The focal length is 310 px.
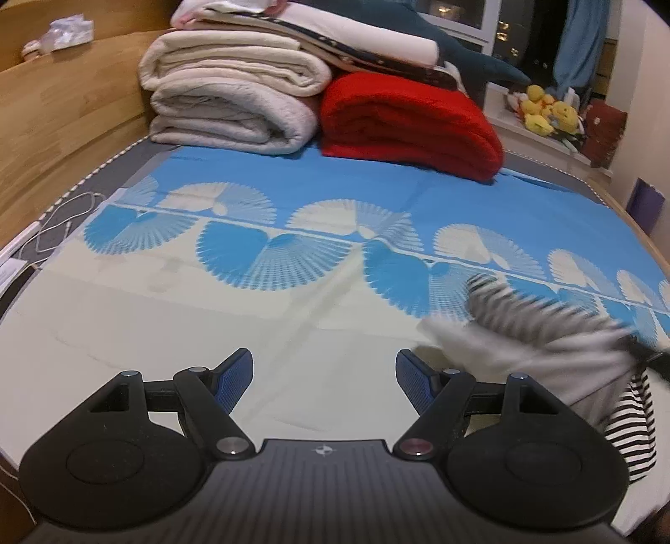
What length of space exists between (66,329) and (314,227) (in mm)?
477

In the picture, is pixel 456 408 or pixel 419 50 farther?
pixel 419 50

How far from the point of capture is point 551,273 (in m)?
0.57

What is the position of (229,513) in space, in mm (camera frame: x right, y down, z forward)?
(-17, 40, 40)

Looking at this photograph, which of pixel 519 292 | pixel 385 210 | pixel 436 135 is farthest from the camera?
pixel 436 135

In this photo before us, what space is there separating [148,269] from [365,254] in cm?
37.4

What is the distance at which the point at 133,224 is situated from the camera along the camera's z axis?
0.54 m

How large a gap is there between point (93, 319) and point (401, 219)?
606 mm

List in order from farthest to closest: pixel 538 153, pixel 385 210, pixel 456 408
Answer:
1. pixel 538 153
2. pixel 385 210
3. pixel 456 408

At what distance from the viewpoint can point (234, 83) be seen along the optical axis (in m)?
0.70

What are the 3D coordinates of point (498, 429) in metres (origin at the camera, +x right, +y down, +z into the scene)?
(0.041, 0.036, 0.060)

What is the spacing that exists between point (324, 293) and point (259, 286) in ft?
0.32

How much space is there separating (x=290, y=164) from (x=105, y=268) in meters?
0.53

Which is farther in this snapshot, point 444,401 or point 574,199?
point 574,199

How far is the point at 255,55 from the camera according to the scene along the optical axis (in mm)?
693

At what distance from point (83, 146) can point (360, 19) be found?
91.0 cm

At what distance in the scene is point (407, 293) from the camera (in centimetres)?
47.9

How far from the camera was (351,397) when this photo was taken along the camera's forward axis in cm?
34.3

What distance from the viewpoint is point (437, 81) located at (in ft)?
2.49

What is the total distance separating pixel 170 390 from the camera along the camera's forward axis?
8.2cm

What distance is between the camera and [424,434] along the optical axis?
2.53 inches

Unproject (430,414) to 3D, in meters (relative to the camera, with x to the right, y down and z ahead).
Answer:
(0.027, 0.035, 0.073)

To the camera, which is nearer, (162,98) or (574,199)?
(162,98)
